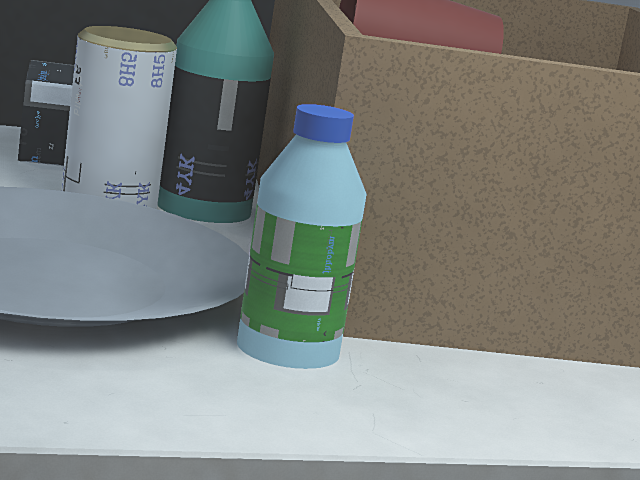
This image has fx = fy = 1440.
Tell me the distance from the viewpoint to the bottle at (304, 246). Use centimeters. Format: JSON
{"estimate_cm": 74.0}

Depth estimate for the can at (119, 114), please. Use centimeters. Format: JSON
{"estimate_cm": 94.1}

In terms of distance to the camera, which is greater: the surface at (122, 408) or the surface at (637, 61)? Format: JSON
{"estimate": "surface at (637, 61)"}

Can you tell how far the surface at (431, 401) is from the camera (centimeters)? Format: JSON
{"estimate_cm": 74.4}

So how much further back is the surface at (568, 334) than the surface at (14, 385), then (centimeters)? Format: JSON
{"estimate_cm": 15.1}

